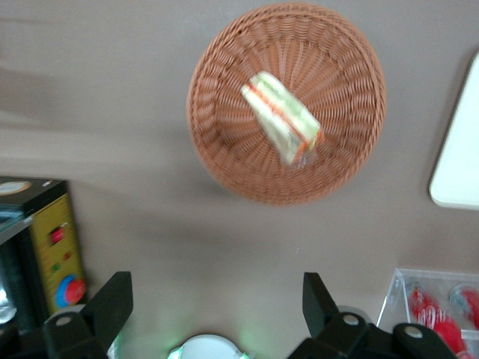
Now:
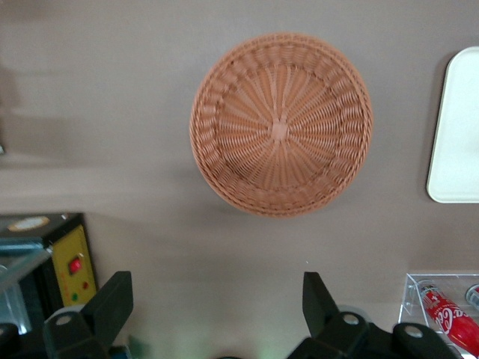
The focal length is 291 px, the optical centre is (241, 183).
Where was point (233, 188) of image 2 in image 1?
[228, 169]
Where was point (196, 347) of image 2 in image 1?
[178, 321]
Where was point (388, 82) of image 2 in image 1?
[406, 71]
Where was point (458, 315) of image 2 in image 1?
[441, 313]
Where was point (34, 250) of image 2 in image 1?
[13, 218]
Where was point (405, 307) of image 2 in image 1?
[389, 300]
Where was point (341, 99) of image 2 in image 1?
[354, 85]
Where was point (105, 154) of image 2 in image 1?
[94, 120]
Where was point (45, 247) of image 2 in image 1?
[26, 215]
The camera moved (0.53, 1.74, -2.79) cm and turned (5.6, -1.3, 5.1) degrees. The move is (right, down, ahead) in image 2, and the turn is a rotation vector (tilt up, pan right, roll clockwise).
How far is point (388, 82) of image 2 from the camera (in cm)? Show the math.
In image 1: (406, 71)
Lens distortion: small
Corrected for the turn = (406, 71) rotated by (-5.6, 1.3, -5.1) degrees = (400, 87)
Parallax in x = 400 - 388 = 12 px
Pixels from centre = 400 - 241 = 159 px
Depth = (focal length * move right - pixels from centre * move ahead) / parallax = (291 * 0.53 - 159 * (-2.79)) / 12 = (154.23 - (-443.61)) / 12 = 597.84 / 12 = 49.8 cm
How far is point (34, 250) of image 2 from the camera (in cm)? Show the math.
In image 1: (13, 218)
Lens distortion: small
Corrected for the turn = (13, 218) rotated by (-5.6, 1.3, -5.1) degrees = (24, 266)
Parallax in y = 266 - 250 = 16 px
Pixels from centre = 266 - 183 = 83 px
Depth = (focal length * move down - pixels from centre * move ahead) / parallax = (291 * 1.74 - 83 * (-2.79)) / 16 = (506.34 - (-231.57)) / 16 = 737.91 / 16 = 46.1 cm
